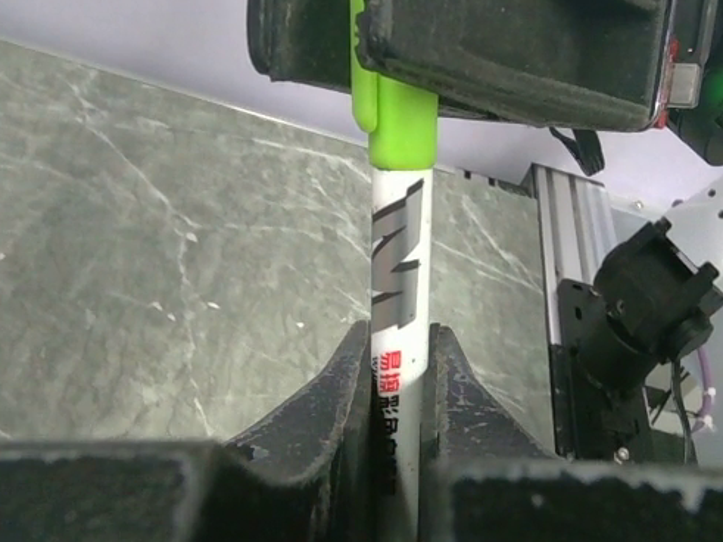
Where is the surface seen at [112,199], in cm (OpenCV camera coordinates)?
(-20.5, -6.0, 55.6)

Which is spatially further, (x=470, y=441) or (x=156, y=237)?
(x=156, y=237)

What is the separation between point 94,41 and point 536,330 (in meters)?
0.566

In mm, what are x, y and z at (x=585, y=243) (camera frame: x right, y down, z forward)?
(239, -29, 656)

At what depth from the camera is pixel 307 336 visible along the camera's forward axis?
1.641 feet

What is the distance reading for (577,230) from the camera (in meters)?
0.669

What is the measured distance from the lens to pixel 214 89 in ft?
2.421

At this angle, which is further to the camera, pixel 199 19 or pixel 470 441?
pixel 199 19

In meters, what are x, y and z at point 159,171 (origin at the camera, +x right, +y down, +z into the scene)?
(-0.178, -0.089, 0.592)

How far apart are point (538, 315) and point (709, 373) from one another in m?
0.167

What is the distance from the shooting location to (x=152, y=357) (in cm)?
46.1

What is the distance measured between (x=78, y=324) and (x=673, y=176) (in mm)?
636

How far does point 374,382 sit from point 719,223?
0.389 m

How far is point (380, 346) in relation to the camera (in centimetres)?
10.7

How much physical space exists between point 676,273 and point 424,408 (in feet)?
1.288

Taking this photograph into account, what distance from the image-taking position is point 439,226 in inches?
24.72

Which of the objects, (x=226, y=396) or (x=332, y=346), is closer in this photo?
(x=226, y=396)

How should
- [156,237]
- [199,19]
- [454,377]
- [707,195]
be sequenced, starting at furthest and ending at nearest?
[199,19] > [156,237] > [707,195] > [454,377]

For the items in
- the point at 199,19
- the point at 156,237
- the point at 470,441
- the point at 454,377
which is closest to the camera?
the point at 470,441

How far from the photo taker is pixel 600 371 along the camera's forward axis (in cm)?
50.5

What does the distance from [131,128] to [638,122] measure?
581 mm

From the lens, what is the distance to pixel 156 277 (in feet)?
1.670

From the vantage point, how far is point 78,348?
0.454 meters
